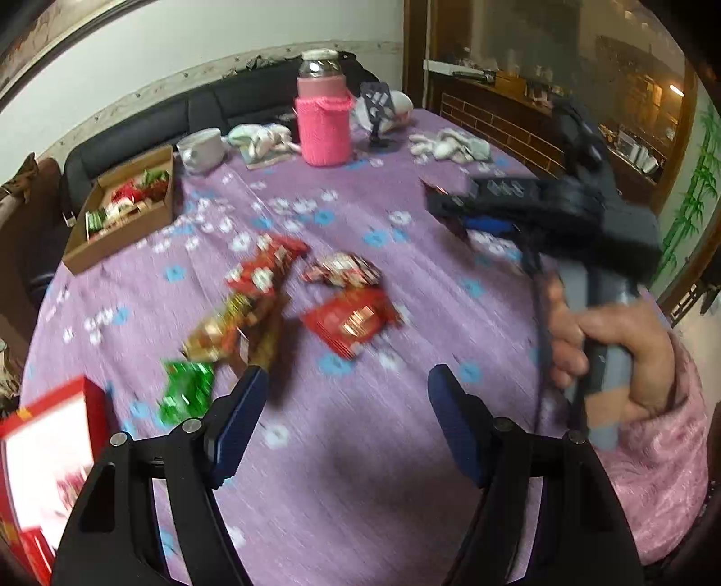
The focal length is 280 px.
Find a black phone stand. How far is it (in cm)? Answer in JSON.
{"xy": [378, 116], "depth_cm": 41.7}
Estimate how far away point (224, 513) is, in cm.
13.2
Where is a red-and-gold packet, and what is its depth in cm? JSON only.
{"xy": [352, 322], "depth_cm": 21.0}
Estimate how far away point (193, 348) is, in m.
0.191
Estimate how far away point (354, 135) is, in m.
0.499
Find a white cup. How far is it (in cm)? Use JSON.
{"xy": [202, 148], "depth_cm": 39.0}
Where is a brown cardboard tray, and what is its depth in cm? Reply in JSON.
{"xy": [120, 212], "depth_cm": 34.1}
